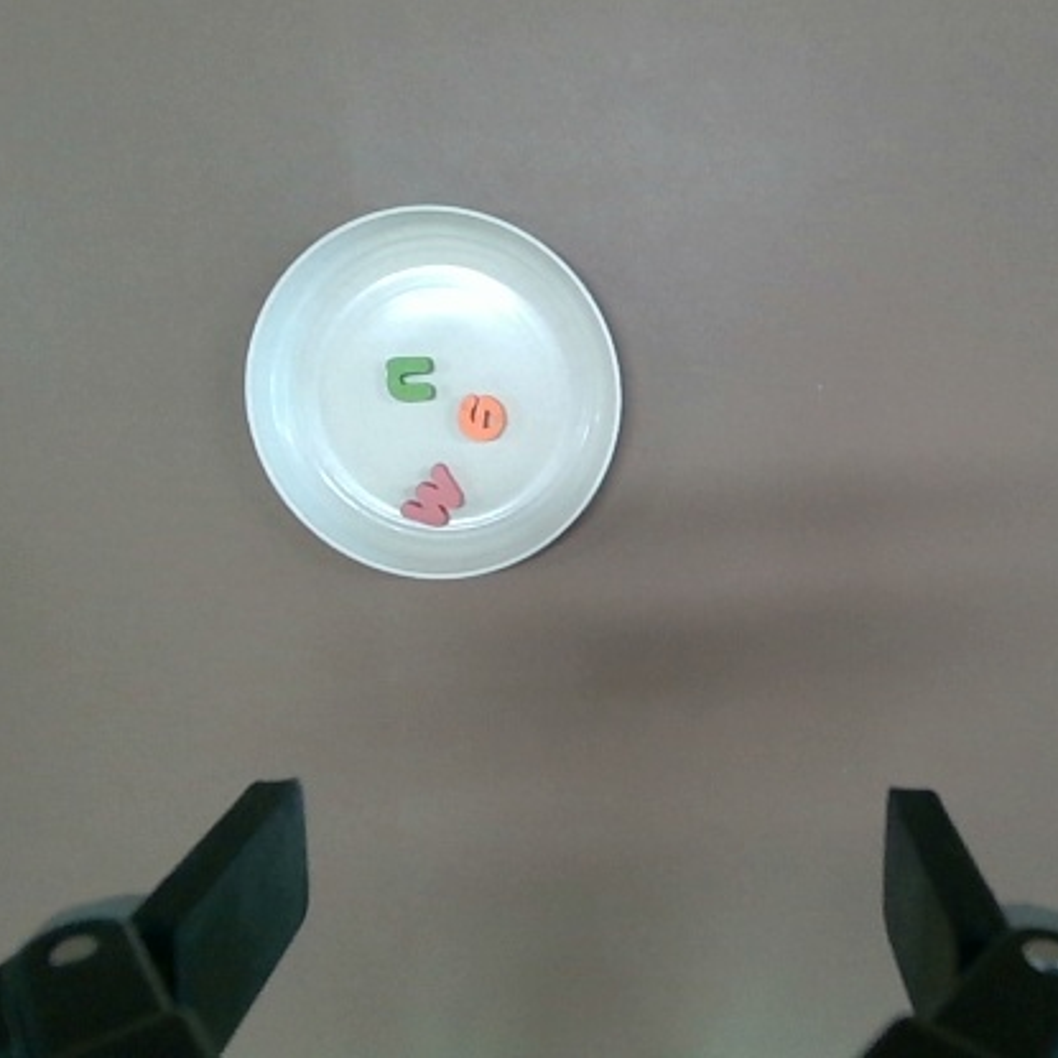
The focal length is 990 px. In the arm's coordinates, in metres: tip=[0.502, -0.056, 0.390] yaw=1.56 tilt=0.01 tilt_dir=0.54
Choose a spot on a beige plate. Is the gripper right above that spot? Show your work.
Beige plate: at (360, 472)
Spot straight below the gripper: (639, 469)
Offset right in the image ≈ -0.154 m
Offset up in the image ≈ 0.000 m
Image right, in the arm's axes = (cos(yaw), sin(yaw)) = (cos(1.56), sin(1.56)) = (0.011, 1.000)
Image up, in the arm's axes = (-sin(yaw), cos(yaw)) = (-1.000, 0.011)
Move = offset right × image right + offset up × image up = -0.154 × (0.011, 1.000) + 0.000 × (-1.000, 0.011) = (-0.002, -0.154) m
New position = tip + move = (0.502, -0.056) + (-0.002, -0.154) = (0.500, -0.210) m
Distance to move = √((-0.002)² + (-0.154)²) = 0.154 m
Lined up (within 0.02 m)? 0.154 ≥ 0.02, so no
